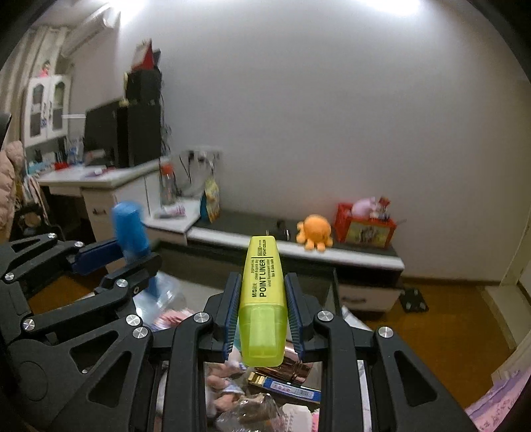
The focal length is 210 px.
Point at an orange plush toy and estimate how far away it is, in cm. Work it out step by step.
Location: (316, 230)
Opposite edges: (313, 247), (316, 214)
Span in the image = √((316 - 313)² + (247 - 214)²) = 33 px
Real span ≈ 16.3 cm
Depth = focal length · real span / span in the image = 210 · 16.3 / 33 = 103.7 cm
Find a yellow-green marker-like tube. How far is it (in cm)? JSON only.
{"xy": [262, 314], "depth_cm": 9.3}
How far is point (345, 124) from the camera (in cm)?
96.6
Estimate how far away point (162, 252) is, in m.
0.303
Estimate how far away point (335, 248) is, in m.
1.002
